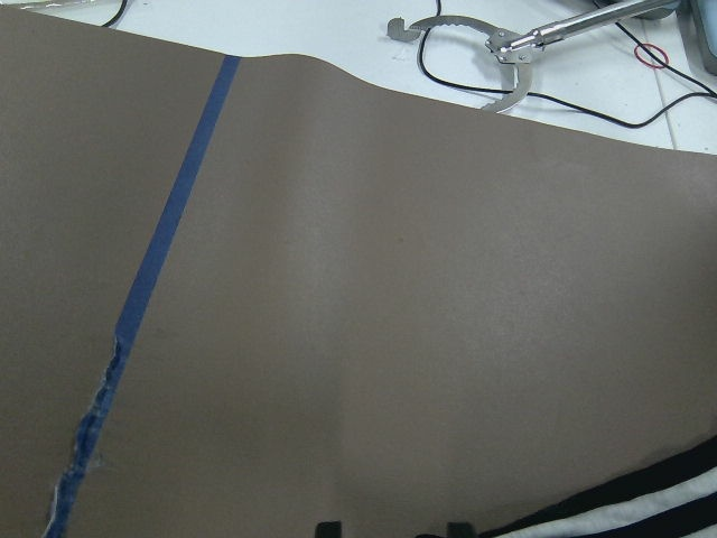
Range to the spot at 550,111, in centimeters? 52.3
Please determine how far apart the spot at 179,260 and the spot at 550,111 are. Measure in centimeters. 41.6
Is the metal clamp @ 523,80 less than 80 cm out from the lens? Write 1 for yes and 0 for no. 1
